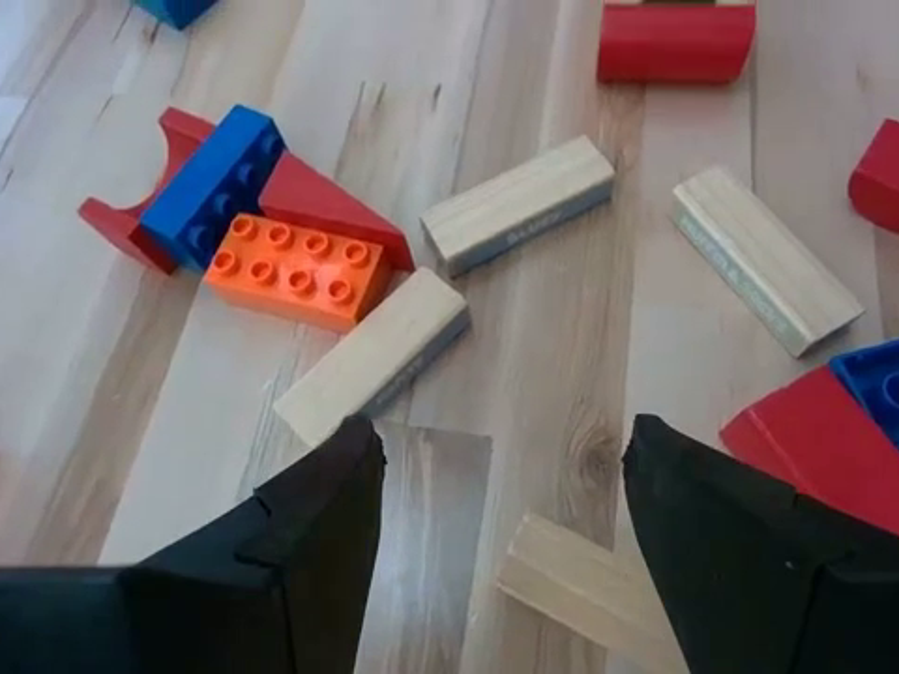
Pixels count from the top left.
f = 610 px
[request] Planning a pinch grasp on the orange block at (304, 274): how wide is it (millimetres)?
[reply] Approximately 34 millimetres
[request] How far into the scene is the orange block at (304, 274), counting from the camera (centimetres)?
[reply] Approximately 22.6 centimetres
